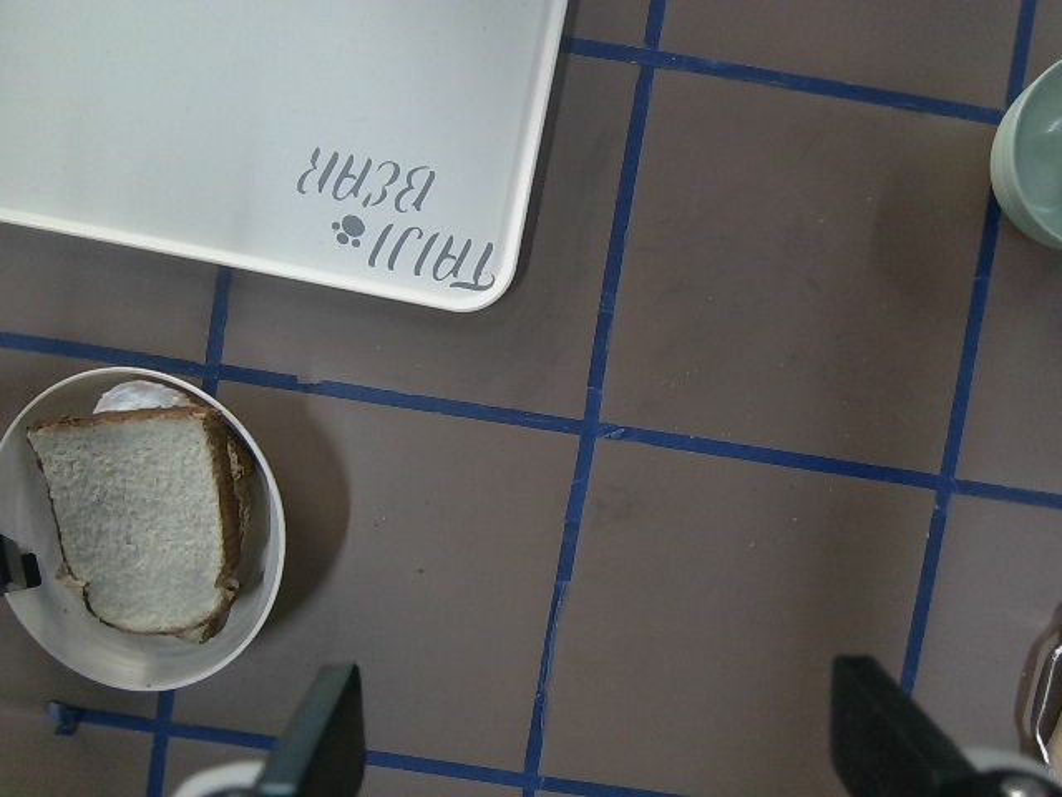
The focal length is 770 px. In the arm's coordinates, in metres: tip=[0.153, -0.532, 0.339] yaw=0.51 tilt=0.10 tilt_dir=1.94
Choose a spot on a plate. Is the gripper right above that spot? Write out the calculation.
Plate: pixel (138, 663)
Where the gripper would land: (548, 490)
Offset right in the picture ~ -0.264 m
Offset up in the picture ~ -0.105 m
Picture right, in the arm's axes = (cos(yaw), sin(yaw)) = (cos(0.51), sin(0.51)) = (0.873, 0.488)
Picture up, in the arm's axes = (-sin(yaw), cos(yaw)) = (-0.488, 0.873)
Move = offset right * picture right + offset up * picture up = -0.264 * (0.873, 0.488) + (-0.105) * (-0.488, 0.873) = (-0.179, -0.220) m
Target = tip + move = (0.153, -0.532) + (-0.179, -0.220) = (-0.026, -0.752) m
Length of the move = sqrt((-0.179)**2 + (-0.220)**2) = 0.284 m
Lined up (within 0.02 m)? 0.284 >= 0.02, so no
